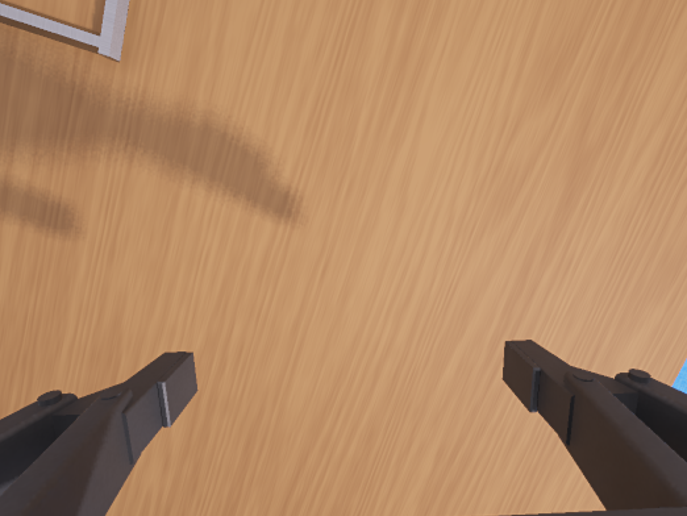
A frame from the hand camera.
What is the depth value of the spot at pixel (x=378, y=259), in centimetres?
19.2
What's the spatial distance between the hex key seen at (x=46, y=23) and the spot at pixel (x=178, y=290), in centimetres?
13.5
Which is nearer in depth, the spot at pixel (x=602, y=186) or the hex key seen at (x=46, y=23)?
hex key seen at (x=46, y=23)
How far from the camera would you say the spot at pixel (x=148, y=175) is, in centimetres?
17.6
The spot at pixel (x=86, y=329) and the spot at pixel (x=362, y=492): which is further from the camera?
spot at pixel (x=362, y=492)
Guess how far the spot at pixel (x=437, y=375) is from the lens. Use centimetres.
21.0
